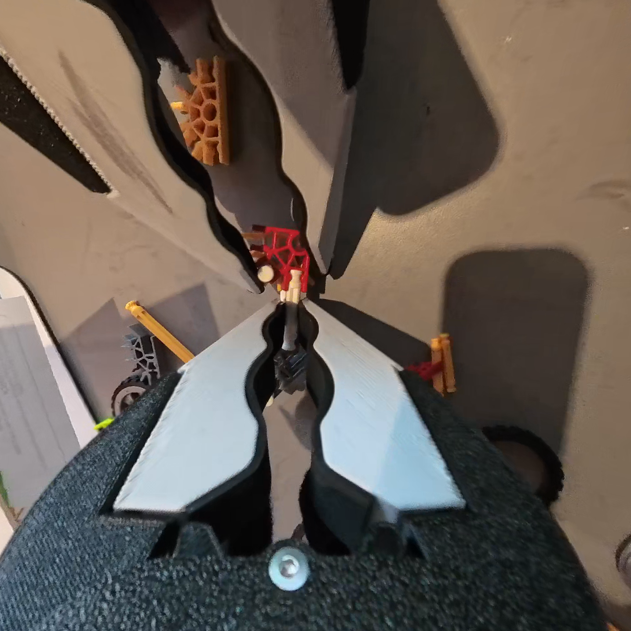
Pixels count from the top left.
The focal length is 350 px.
1. I'd like the distance from the camera to the small dark grey connector @ (289, 365). In millimeters, please. Format: JSON
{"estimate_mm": 159}
2. Tell me which of the spot at (331, 213) and the spot at (373, 90) sits nearer to the lens. Format: JSON
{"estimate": "spot at (331, 213)"}
3. How much distance separates the camera from the white rod @ (293, 292), in millimeters? Format: JSON
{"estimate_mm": 142}
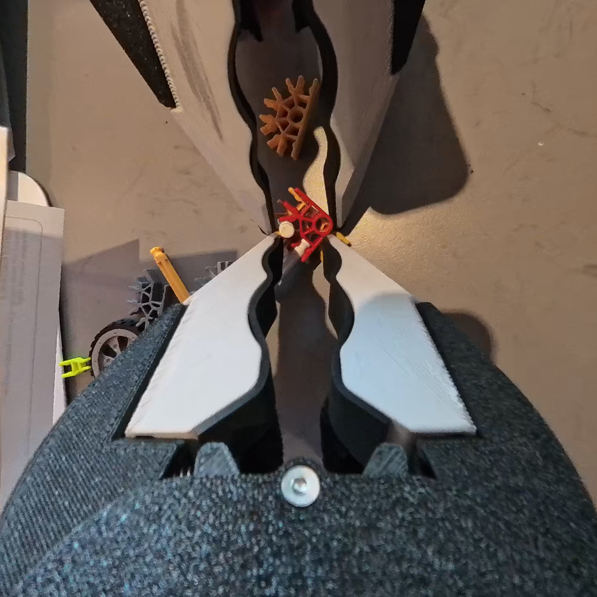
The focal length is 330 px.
4. I'd like the distance from the camera to the stubby white plastic rod @ (286, 230). In millimeters, please. Format: JSON
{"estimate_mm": 140}
5. Tell me which of the spot at (480, 357) and the grey matt worktop @ (513, 90) sits nearer to the lens. Format: JSON
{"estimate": "spot at (480, 357)"}
6. How much distance separates the camera from the spot at (63, 537), in millimeters? Format: JSON
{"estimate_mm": 53}
